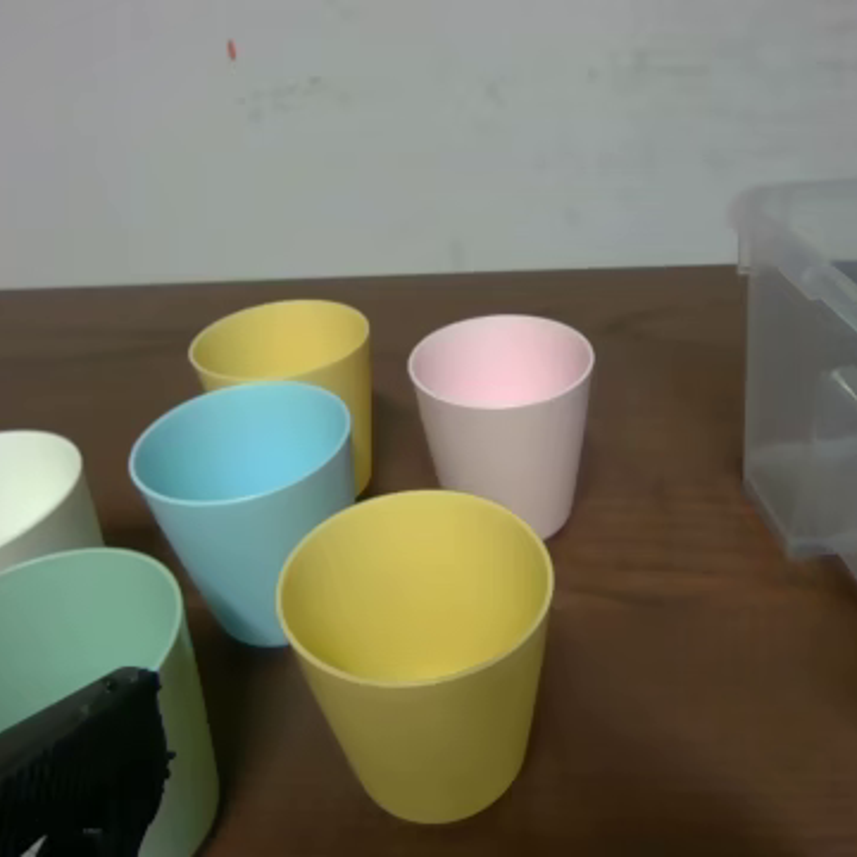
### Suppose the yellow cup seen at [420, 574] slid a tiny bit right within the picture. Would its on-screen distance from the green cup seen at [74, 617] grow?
Yes.

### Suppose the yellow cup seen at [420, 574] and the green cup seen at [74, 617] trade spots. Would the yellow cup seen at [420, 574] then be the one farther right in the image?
No.

